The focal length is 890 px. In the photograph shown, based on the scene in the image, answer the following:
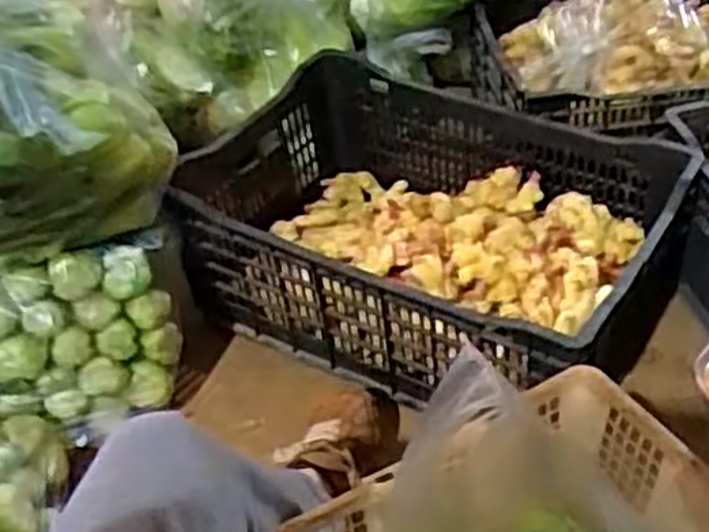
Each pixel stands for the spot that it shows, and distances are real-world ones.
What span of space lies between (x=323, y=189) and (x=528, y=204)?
0.357 meters

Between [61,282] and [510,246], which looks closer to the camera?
[61,282]

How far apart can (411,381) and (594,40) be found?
605 mm

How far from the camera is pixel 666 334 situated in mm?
1184

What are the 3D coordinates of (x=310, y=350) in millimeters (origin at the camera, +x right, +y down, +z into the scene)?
(-54, 114, 1202)

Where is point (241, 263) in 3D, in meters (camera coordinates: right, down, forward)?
(-0.140, -0.001, 1.175)

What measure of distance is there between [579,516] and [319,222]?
0.680 metres

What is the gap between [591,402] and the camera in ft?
2.730

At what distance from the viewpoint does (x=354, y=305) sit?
3.563ft

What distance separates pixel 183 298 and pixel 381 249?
0.311 metres

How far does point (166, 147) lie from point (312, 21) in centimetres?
43.0

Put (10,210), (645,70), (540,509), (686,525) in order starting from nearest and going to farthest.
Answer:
(686,525) < (540,509) < (10,210) < (645,70)

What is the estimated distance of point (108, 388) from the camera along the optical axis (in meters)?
1.119

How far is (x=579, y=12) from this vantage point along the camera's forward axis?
56.27 inches

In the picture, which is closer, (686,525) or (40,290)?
(686,525)

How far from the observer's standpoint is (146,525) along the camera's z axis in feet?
1.821

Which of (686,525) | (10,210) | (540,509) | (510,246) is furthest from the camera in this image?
(510,246)

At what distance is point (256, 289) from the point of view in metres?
1.194

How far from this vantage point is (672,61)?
1298 millimetres

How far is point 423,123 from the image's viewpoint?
1.355 meters

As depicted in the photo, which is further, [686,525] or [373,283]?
[373,283]

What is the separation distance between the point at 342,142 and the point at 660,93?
1.628 feet

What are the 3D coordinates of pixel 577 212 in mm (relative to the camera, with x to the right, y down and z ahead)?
(308, -73, 1206)
